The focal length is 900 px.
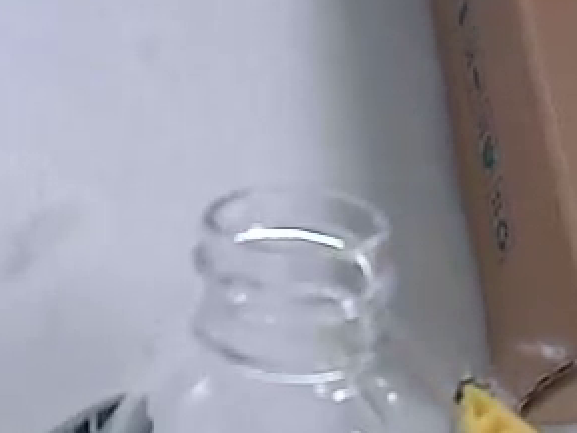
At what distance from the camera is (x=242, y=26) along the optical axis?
291 mm

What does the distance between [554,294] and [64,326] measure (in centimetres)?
12.0

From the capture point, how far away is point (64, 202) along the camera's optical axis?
0.814 ft

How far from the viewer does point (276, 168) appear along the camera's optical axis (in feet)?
0.862

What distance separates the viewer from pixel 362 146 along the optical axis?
0.890 feet

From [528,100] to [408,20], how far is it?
8.9 cm

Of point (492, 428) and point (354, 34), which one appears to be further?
point (354, 34)

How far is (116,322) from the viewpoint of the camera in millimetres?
231

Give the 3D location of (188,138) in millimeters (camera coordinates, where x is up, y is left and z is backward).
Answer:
(23, 29, -265)

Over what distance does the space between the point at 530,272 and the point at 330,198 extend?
0.066m

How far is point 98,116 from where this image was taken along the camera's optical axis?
10.45 inches

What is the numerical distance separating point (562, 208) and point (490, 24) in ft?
0.229

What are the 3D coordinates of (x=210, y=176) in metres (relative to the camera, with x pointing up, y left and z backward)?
(0.011, 0.022, -0.259)

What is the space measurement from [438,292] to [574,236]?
0.188 feet

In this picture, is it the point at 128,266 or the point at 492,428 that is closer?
the point at 492,428

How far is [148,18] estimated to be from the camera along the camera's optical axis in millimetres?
288

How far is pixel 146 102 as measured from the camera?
270 mm

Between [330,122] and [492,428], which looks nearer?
[492,428]

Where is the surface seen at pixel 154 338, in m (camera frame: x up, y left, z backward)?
(-0.032, 0.035, -0.231)

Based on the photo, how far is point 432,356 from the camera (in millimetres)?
237

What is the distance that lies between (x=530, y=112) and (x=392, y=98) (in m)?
0.068
